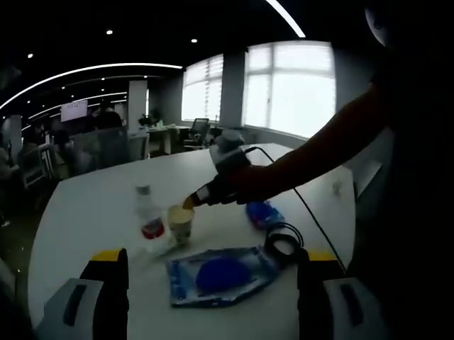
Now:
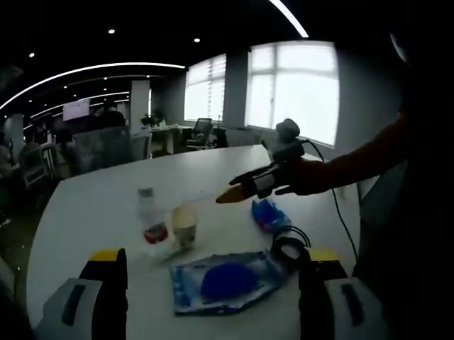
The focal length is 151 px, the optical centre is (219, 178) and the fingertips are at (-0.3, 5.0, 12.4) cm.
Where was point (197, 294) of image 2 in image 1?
[193, 287]
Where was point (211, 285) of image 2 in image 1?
[206, 278]
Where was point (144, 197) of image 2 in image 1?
[142, 194]
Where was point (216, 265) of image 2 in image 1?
[211, 259]
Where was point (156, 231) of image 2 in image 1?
[153, 226]
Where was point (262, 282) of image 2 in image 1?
[255, 276]
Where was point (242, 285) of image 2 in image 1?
[235, 279]
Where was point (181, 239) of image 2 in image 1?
[177, 235]
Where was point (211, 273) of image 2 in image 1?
[206, 267]
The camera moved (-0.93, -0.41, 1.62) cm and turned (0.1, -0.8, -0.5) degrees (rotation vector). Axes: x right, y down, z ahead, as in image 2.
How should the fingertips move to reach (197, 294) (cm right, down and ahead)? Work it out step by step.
Match in image 1: (193, 287)
Lens distortion: too large to triangulate
Depth by eye: about 20.8 cm
Right of the camera: about -3.9 cm
Down from the camera: about 20.8 cm
From the fingertips = (right, down, depth) - fingertips = (-3.9, 20.8, 20.8) - (-0.3, 5.0, 12.4) = (-3.6, 15.8, 8.4) cm
Would closing now pinch that exact spot? no
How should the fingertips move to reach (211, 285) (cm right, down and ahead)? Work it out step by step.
Match in image 1: (206, 278)
Lens distortion: too large to triangulate
Depth by eye: about 22.9 cm
Right of the camera: about -1.5 cm
Down from the camera: about 19.8 cm
From the fingertips = (right, down, depth) - fingertips = (-1.5, 19.8, 22.9) - (-0.3, 5.0, 12.4) = (-1.2, 14.8, 10.5) cm
Would closing now pinch that exact spot? no
